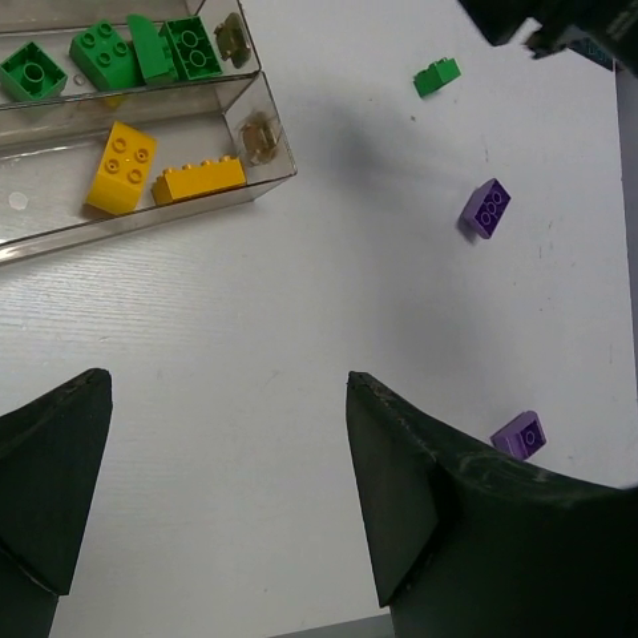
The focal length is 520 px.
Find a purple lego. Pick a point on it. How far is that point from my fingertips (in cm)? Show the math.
Where the fingertips would meet: pixel (226, 382), depth ≈ 14.9 cm
Purple lego: pixel (519, 437), depth ≈ 53.2 cm
Ahead = object depth - fingertip depth = 53.2 - 14.9 = 38.3 cm
Right of the fingertips ≈ 28.7 cm
Down from the fingertips ≈ 10.0 cm
Distance = sqrt(ahead^2 + right^2 + down^2) = sqrt(38.3^2 + 28.7^2 + 10.0^2) = 48.9 cm
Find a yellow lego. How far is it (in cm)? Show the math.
Pixel: (129, 149)
Edges: (101, 162), (146, 179)
Size in the image = sqrt((146 - 101)^2 + (179 - 162)^2) = 48 px
Physical size ≈ 3.1 cm
Distance from the camera = focal length * physical size / size in the image = 520 * 3.1 / 48 = 33.6 cm
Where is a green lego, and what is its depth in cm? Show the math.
Pixel: (29, 73)
Edges: (11, 97), (50, 58)
Size in the image = sqrt((50 - 11)^2 + (97 - 58)^2) = 55 px
Physical size ≈ 3.8 cm
Distance from the camera = focal length * physical size / size in the image = 520 * 3.8 / 55 = 35.9 cm
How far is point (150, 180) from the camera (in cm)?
40.1
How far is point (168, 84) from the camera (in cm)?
35.4
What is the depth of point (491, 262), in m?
0.570
